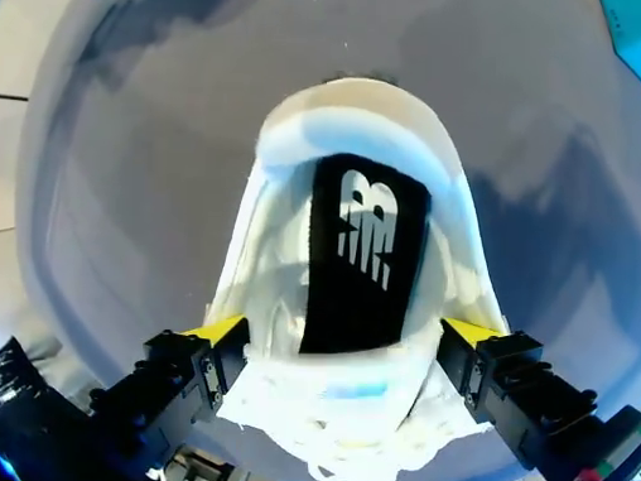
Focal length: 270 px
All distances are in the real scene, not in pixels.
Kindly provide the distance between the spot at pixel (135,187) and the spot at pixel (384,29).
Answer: 9.6 inches
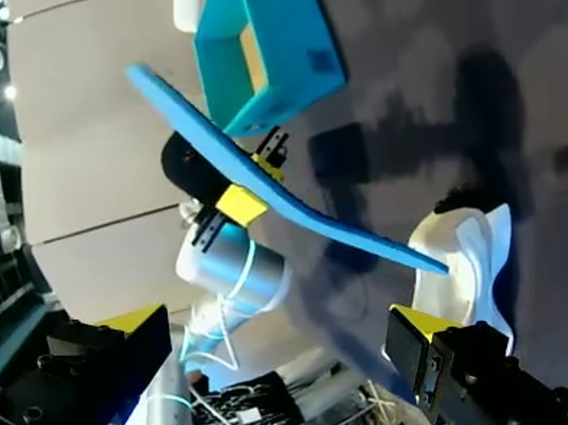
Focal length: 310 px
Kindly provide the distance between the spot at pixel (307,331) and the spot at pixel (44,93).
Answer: 74.0 inches
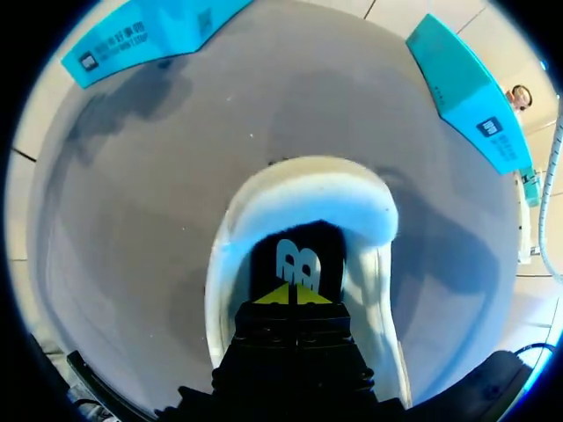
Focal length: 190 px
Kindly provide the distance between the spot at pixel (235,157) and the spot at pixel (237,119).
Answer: 1.7 inches
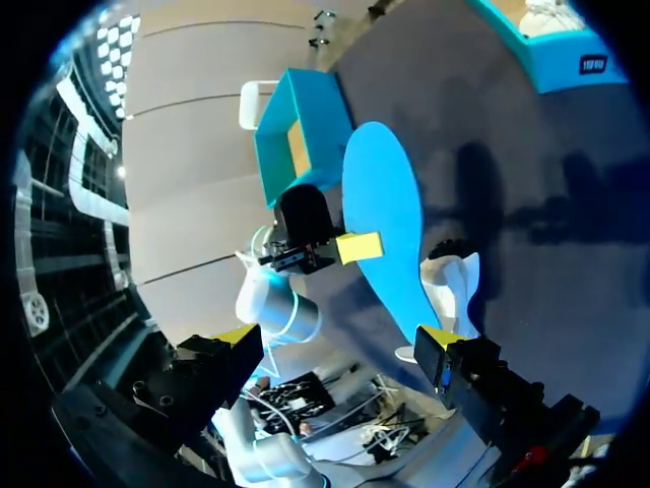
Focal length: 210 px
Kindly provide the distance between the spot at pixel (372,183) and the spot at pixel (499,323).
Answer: 13.3 inches
